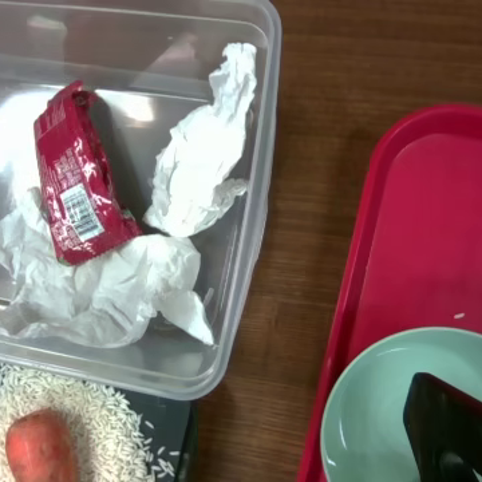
Is my end effector aligned on the white napkin at (193, 198) inside 3.2 cm? Reply YES or NO.

YES.

As viewed from the wrist camera, by how much is the mint-green bowl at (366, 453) above or below the gripper's line? Tell me briefly.

Around 15.5 cm down, I think.

Quick sanity check: is the red wrapper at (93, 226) closer than 37 cm to the end effector tips? Reply YES or NO.

YES.

Exercise: find the lateral displacement from the fingertips to the mint-green bowl. Tell me briefly.

10.1 cm right.

Determine if the end effector, advanced 15 cm along its pointing direction, would still be short of the mint-green bowl. Reply YES or NO.

NO.

